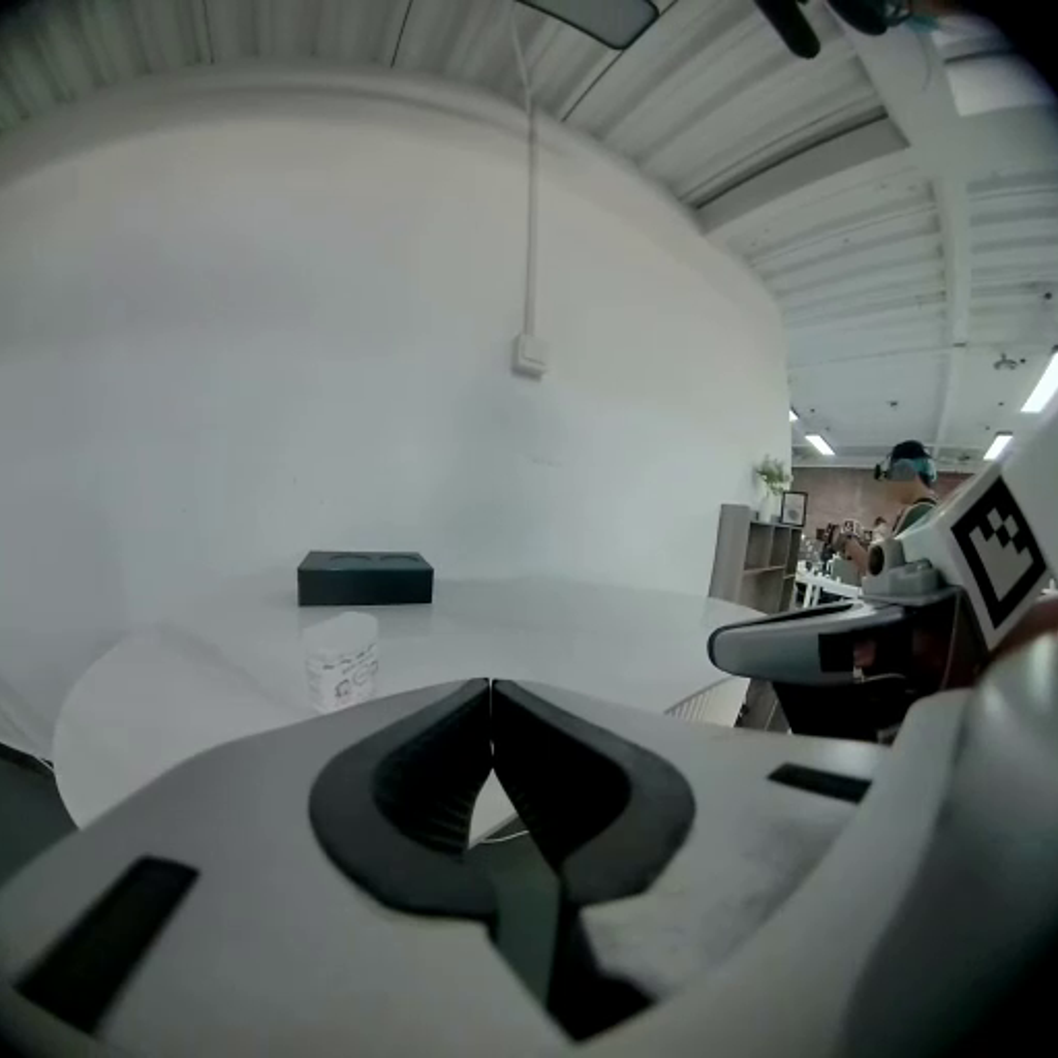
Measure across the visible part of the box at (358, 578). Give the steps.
Actual span: about 23.4 cm
Edge pixels: (298, 578), (432, 578)
Span in pixels = 432 - 298 = 134 px
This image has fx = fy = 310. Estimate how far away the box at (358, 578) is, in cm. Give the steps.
Distance from the camera = focal length * actual span / span in pixels = 310 * 23.4 / 134 = 54.1 cm
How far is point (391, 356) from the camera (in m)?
0.609
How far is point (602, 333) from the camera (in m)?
0.818
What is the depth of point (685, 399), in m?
0.998
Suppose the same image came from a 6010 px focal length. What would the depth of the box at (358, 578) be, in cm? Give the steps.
Distance from the camera = focal length * actual span / span in pixels = 6010 * 23.4 / 134 = 1049.5 cm
